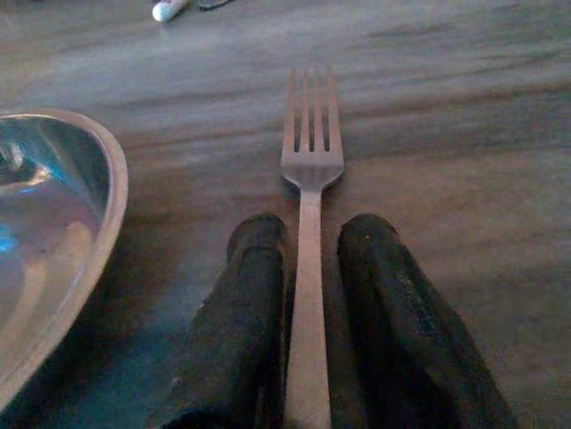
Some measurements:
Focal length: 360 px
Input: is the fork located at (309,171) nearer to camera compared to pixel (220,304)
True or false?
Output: False.
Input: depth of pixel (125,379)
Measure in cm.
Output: About 9.0 cm.
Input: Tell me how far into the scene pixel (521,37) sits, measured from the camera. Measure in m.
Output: About 0.178 m.
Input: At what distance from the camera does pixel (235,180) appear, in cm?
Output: About 13.6 cm.
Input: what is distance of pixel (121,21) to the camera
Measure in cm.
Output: About 27.5 cm.
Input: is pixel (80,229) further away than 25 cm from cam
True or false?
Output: False.
